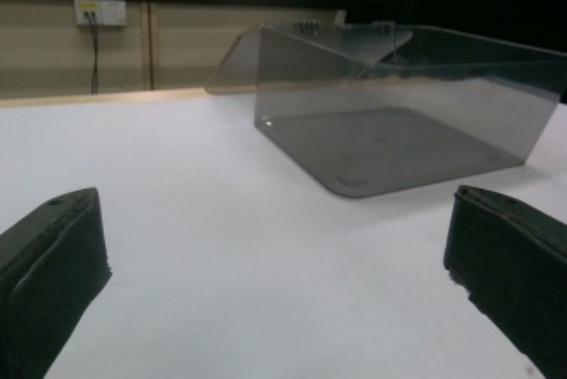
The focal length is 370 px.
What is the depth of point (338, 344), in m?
0.168
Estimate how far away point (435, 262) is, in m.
0.220
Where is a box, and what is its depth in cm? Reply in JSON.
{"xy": [396, 102], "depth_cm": 23.8}
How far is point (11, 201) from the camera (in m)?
0.241
